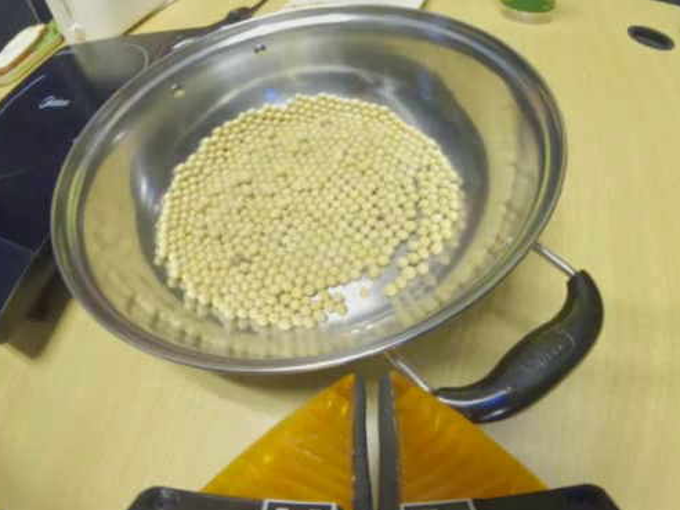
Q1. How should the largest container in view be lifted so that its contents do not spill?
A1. Keep it level, using its handles.

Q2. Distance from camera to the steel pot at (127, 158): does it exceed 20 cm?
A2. Yes.

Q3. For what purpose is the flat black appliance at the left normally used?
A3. It is normally used for heating food in cookware.

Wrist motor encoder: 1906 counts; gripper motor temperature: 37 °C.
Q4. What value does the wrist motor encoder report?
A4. The wrist motor encoder reports 1906 counts.

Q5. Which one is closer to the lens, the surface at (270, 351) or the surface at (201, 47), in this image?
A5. The surface at (270, 351).

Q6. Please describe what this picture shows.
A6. A shiny metal pan holding many small, round, pale yellow beads or beans rests on a light wooden table, with a flat black appliance to its left and orange gripper fingers in the foreground.

